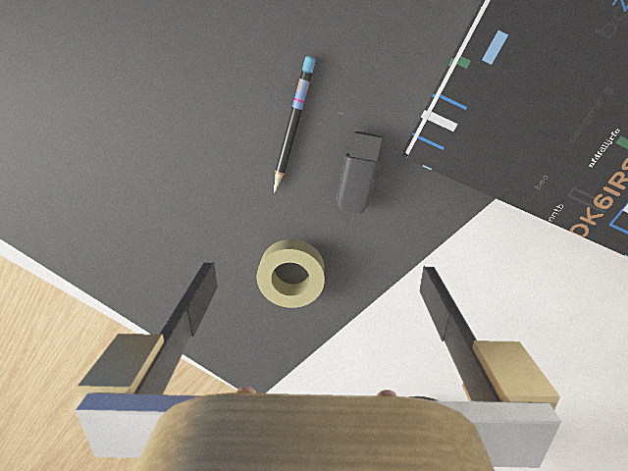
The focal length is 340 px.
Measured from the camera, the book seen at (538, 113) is 23 cm away.
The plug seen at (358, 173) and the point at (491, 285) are 16 cm apart.
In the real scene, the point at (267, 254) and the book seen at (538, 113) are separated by 22 cm, point to point.
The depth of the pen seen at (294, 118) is 24 cm.
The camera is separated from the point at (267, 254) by 28 cm.
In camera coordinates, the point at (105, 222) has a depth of 29 cm.
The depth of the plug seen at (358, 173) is 25 cm.
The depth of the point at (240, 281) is 31 cm.
